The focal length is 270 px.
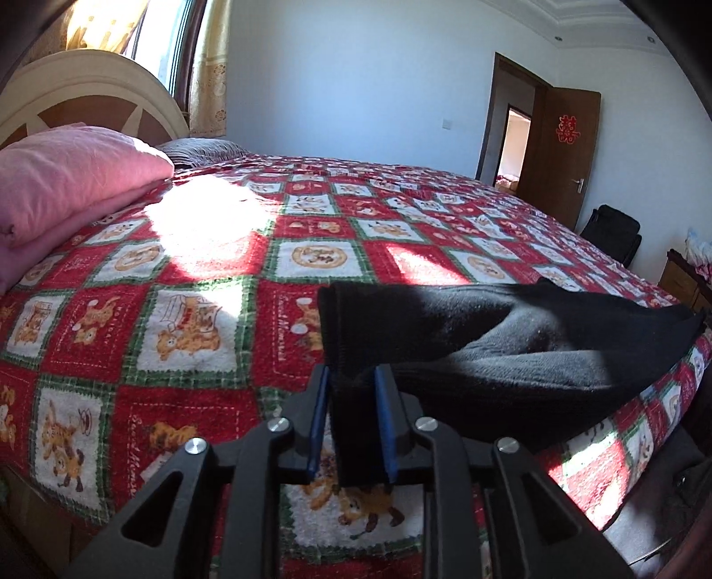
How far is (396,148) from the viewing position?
214.0cm

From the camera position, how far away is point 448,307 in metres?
0.180

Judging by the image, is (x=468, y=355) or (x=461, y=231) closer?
(x=468, y=355)

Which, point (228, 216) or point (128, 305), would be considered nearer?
point (128, 305)

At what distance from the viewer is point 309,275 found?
0.226 m

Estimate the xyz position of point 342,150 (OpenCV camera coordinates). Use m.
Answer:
(-0.045, -1.323, 2.094)

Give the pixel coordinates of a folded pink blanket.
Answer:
(66, 177)

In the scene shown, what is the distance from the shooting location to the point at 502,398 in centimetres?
12.0

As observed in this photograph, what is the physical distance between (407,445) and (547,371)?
11.8cm

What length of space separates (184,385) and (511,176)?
5357 mm

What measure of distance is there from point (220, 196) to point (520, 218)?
762 mm

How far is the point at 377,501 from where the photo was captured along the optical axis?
0.357 feet

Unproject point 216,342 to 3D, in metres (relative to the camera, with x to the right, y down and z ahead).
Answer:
(-0.083, 0.024, 0.157)

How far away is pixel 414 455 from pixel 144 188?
0.673 metres

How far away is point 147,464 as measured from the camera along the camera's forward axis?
9.6cm

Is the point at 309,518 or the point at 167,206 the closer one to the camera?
the point at 309,518

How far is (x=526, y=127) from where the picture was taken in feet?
10.884

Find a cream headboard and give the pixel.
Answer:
(89, 89)

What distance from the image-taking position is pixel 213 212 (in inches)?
13.67
